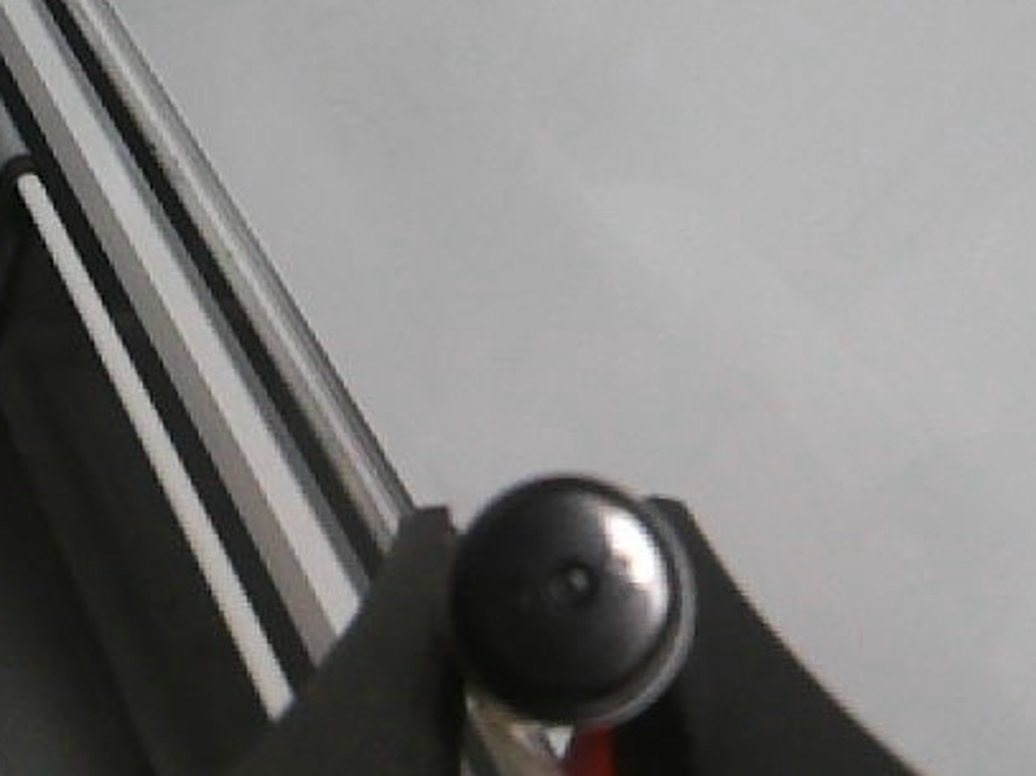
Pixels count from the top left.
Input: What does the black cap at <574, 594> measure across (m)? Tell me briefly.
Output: Width-wise, the black cap at <574, 594> comes in at 0.016 metres.
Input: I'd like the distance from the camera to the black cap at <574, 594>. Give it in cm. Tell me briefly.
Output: The range from the camera to the black cap at <574, 594> is 8.0 centimetres.
